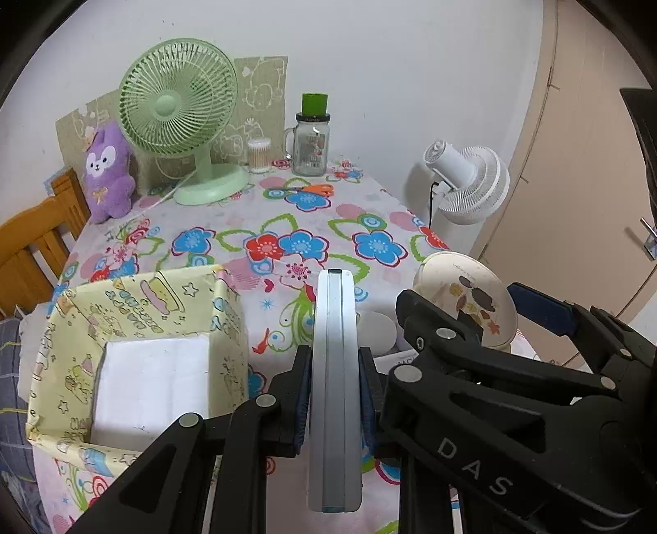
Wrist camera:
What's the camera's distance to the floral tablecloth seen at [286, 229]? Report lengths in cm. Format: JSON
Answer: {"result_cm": 39.0}
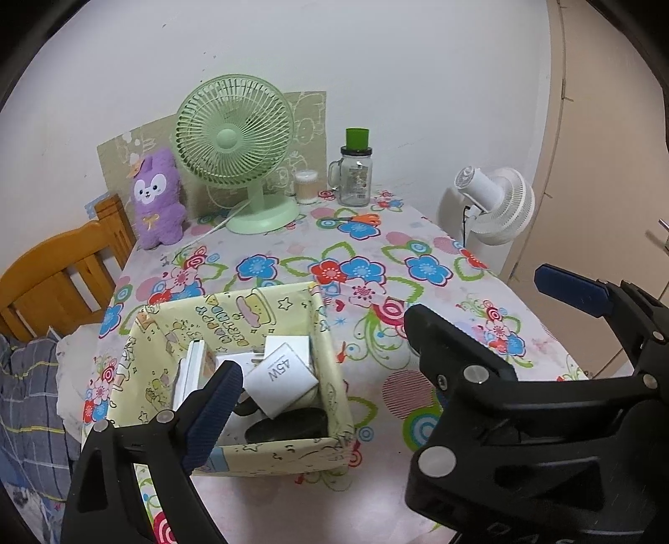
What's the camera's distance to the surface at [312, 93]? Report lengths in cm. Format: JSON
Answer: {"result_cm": 49.5}
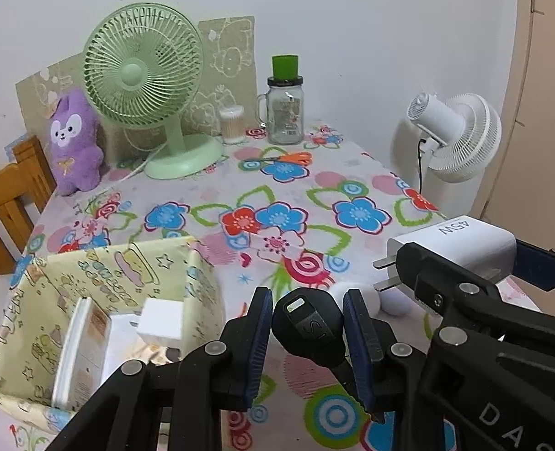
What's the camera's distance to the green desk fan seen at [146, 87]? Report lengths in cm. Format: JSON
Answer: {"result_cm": 35.8}
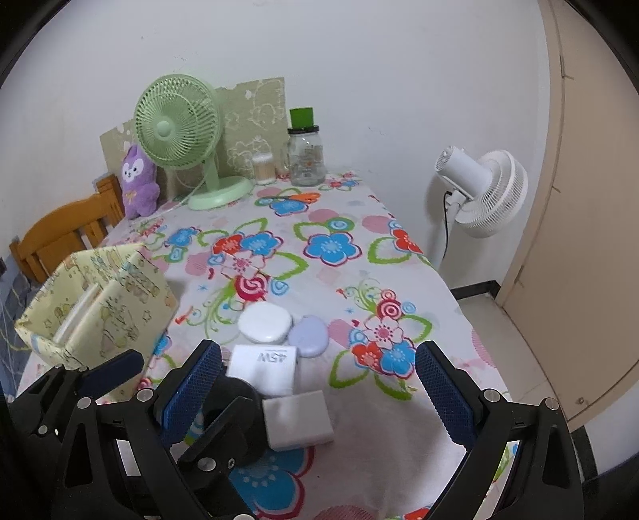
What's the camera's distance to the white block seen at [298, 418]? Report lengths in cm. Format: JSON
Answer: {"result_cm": 15.2}
